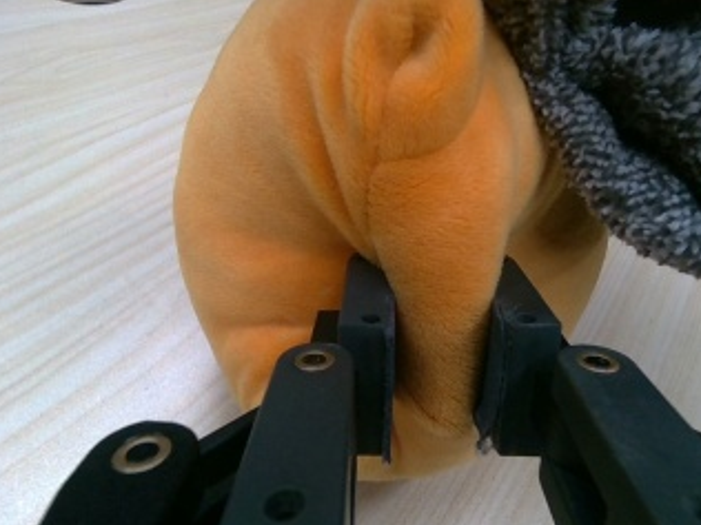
distance the orange plush toy seen at [360, 184] to point [58, 103]: 0.235 m.
straight-line distance point [240, 282] to point [533, 379]: 0.060 m.
the orange plush toy seen at [360, 184] depth estimate: 0.078 m.
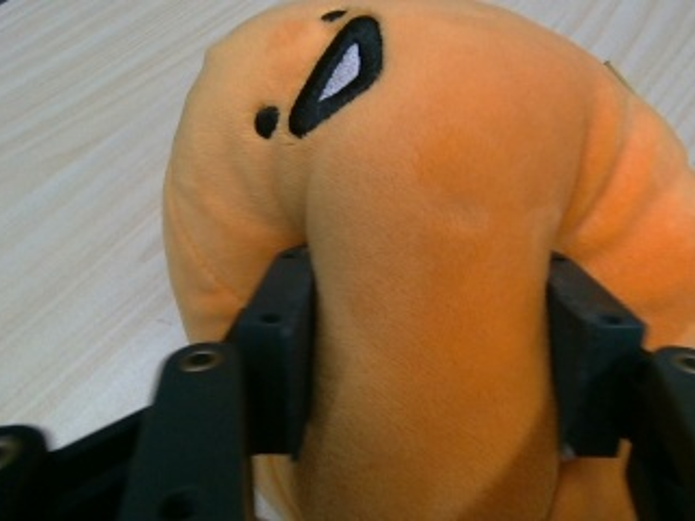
distance point [111, 268] to the plush toy seen at [441, 196]: 0.144 m.
straight-line distance point [237, 363] to point [474, 374]: 0.039 m.
the plush toy seen at [441, 196] depth estimate: 0.078 m.
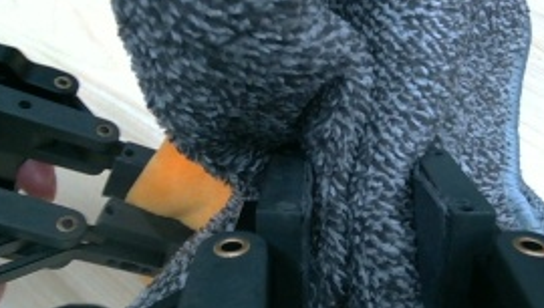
distance the grey sock seen at [367, 59] to point [51, 137]: 0.118 m.
straight-line distance point [440, 129] to point [71, 33]: 0.285 m.
the grey sock seen at [367, 59] depth estimate: 0.084 m.
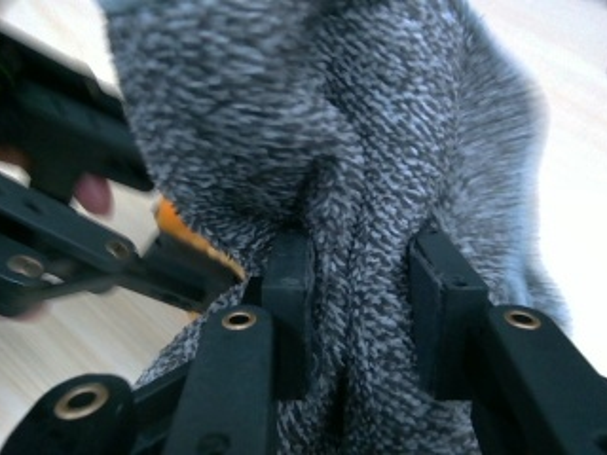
distance point [173, 325] to the grey knitted fabric cover seen at [346, 133]: 0.178 m.
straight-line distance point [367, 84] to point [109, 247]: 0.088 m.
point [181, 48] depth estimate: 0.068 m.
